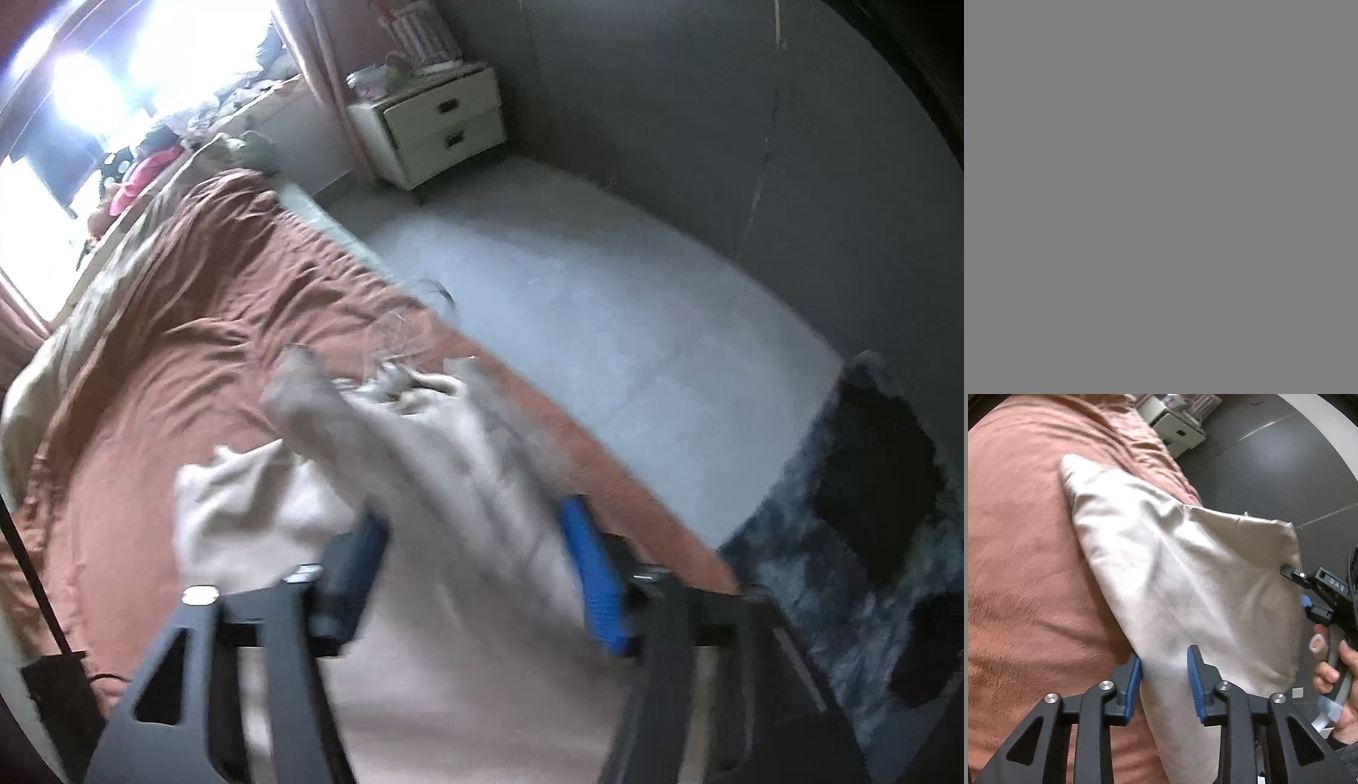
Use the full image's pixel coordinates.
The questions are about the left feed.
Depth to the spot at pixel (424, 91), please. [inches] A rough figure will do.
37 in
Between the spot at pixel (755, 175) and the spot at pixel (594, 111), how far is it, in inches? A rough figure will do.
22 in
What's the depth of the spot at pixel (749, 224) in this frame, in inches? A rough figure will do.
31 in
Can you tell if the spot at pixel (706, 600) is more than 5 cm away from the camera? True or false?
True
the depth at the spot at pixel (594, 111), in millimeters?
914 mm
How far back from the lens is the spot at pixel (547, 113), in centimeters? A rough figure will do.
105 cm
